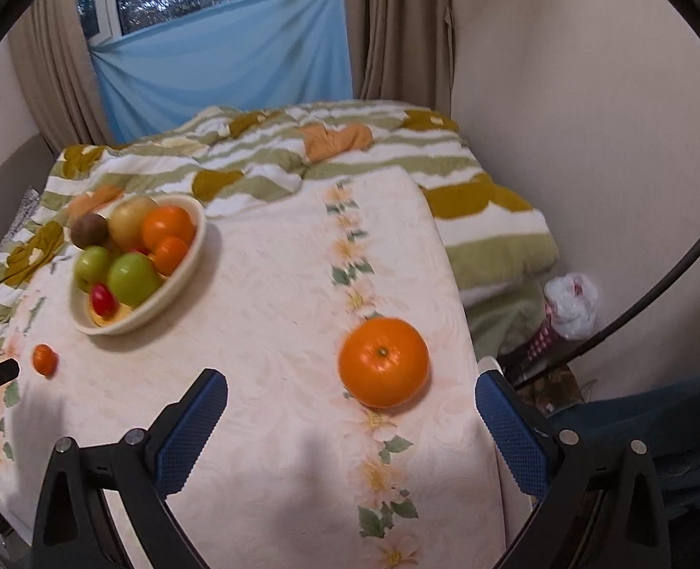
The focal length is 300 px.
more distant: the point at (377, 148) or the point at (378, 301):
the point at (377, 148)
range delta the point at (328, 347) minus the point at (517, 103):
-0.427 m
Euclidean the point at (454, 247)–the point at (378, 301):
0.252 m
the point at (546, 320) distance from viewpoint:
0.575 m
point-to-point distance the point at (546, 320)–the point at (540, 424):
0.649 m
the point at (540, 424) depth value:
0.066 m
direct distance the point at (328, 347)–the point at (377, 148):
0.713 m
